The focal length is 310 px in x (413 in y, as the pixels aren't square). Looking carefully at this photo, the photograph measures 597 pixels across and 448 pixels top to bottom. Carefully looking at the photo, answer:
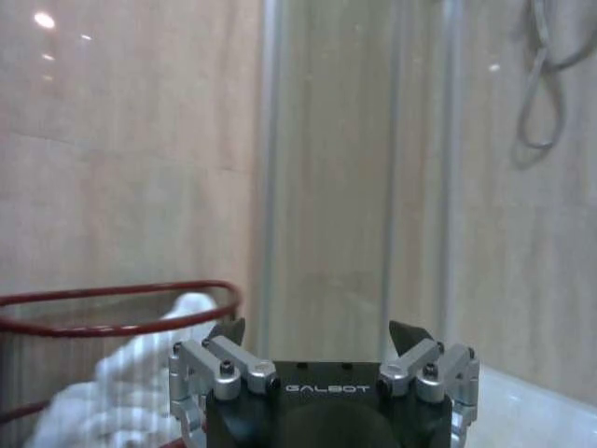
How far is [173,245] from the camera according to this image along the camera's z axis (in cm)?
65.8

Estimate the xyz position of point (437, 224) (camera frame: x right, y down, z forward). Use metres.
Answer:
(0.534, -0.013, 1.229)

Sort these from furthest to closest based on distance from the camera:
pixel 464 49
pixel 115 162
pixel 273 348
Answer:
pixel 464 49, pixel 273 348, pixel 115 162

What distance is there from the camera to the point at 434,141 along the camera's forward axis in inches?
49.33

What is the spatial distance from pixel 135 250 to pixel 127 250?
15 mm

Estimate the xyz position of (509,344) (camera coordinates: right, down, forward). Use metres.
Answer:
(0.705, 0.299, 1.045)

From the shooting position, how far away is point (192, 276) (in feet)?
2.25

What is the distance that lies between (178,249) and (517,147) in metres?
1.12

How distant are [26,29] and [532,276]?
136.7cm

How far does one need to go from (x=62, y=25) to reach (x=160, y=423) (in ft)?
1.75

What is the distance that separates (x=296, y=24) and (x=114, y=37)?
17.47 inches

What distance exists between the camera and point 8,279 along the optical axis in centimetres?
49.3

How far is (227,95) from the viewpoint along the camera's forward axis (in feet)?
2.40

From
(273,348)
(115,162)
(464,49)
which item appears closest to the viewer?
(115,162)

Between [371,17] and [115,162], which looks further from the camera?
[371,17]

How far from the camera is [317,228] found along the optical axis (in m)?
0.91

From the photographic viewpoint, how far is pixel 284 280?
2.620 feet

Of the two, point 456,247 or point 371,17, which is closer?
point 371,17

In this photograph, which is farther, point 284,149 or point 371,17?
point 371,17

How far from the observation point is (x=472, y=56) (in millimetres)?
1171

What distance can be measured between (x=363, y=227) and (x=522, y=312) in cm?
57.3

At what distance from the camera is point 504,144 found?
1.09 meters

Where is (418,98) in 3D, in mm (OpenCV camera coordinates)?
(480, -412, 1284)
